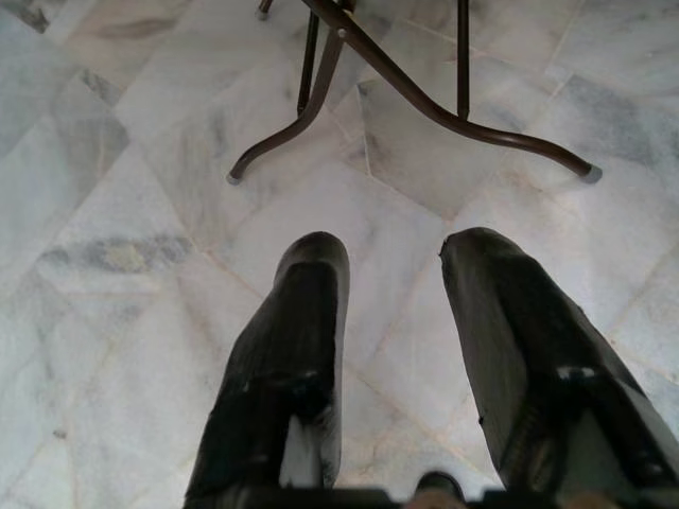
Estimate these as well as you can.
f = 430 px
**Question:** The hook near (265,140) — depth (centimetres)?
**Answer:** There isn't a hook in this view.

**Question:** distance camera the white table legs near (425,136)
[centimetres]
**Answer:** I don't see the white table legs anywhere in the frame.

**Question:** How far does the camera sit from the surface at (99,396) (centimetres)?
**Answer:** 82.3 cm.

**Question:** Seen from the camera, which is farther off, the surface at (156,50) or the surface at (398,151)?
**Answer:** The surface at (156,50).

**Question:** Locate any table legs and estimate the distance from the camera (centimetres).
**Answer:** (403,89), 55.8 cm

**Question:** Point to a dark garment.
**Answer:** I don't see the dark garment anywhere in the frame.

